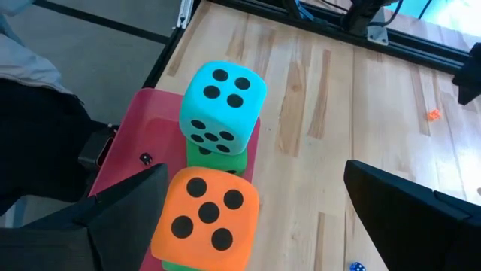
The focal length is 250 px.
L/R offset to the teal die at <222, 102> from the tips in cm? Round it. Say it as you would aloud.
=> left: three centimetres
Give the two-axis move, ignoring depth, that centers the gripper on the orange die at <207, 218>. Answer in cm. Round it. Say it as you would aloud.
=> left: four centimetres / down: eight centimetres
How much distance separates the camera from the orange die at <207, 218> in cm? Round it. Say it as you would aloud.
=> twenty centimetres
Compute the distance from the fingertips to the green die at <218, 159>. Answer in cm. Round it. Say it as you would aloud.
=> twenty centimetres
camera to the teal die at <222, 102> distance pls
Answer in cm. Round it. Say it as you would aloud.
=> twenty-five centimetres
